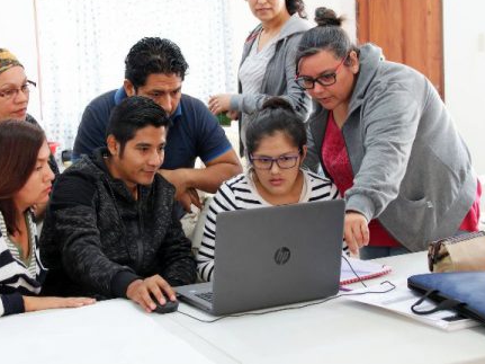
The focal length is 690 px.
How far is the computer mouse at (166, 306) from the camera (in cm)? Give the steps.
Endpoints: (153, 310), (178, 307)
True span ≈ 5.4 cm
Apparent span = √((178 - 153)² + (310 - 307)²) = 25 px
Depth = focal length × true span / apparent span = 690 × 5.4 / 25 = 149.0 cm
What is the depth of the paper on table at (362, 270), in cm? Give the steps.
Endpoints: (340, 267), (390, 271)
True span ≈ 12.7 cm
Apparent span = √((390 - 340)² + (271 - 267)²) = 50 px
Depth = focal length × true span / apparent span = 690 × 12.7 / 50 = 175.3 cm
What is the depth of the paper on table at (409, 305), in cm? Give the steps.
Endpoints: (358, 288), (475, 326)
True span ≈ 25.6 cm
Apparent span = √((475 - 358)² + (326 - 288)²) = 123 px
Depth = focal length × true span / apparent span = 690 × 25.6 / 123 = 143.6 cm
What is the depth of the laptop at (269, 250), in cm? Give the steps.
Endpoints: (176, 288), (340, 270)
True span ≈ 35.1 cm
Apparent span = √((340 - 176)² + (288 - 270)²) = 165 px
Depth = focal length × true span / apparent span = 690 × 35.1 / 165 = 146.8 cm
